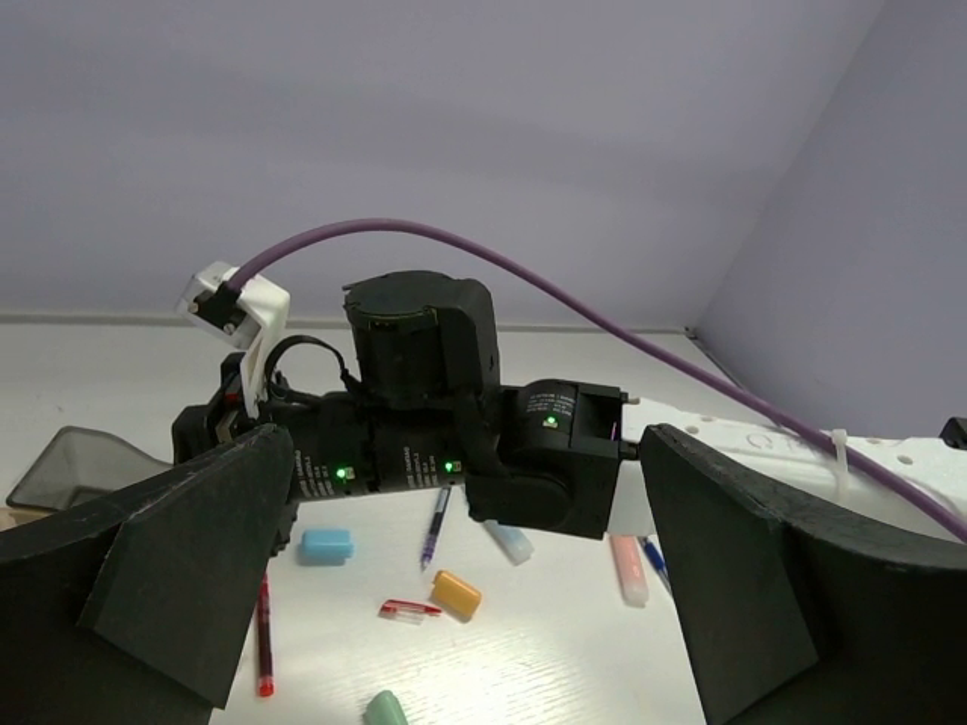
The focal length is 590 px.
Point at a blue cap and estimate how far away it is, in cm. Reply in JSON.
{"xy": [327, 547], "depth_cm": 49.6}
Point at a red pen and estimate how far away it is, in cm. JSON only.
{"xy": [266, 683], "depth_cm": 40.6}
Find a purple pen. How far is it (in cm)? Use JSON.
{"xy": [434, 535], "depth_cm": 54.8}
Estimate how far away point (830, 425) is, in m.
0.889
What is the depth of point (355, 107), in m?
0.650
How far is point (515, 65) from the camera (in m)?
0.685
